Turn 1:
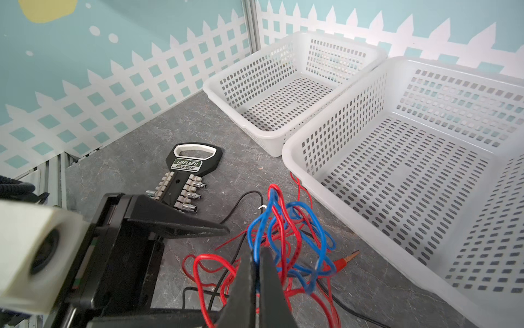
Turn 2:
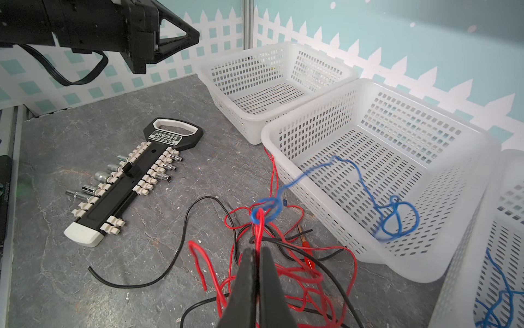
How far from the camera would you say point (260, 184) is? Roughly 35.9 cm.
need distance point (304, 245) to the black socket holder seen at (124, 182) Roughly 32.9 cm.
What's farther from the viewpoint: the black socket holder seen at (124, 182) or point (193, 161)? Point (193, 161).
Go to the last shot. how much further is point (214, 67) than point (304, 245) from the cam Roughly 18.9 cm.
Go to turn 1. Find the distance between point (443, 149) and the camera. Roughly 33.5 cm.
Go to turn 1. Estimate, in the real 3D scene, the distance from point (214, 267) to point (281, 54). Roughly 50.7 cm.
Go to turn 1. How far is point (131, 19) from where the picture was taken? Roughly 49.5 cm.
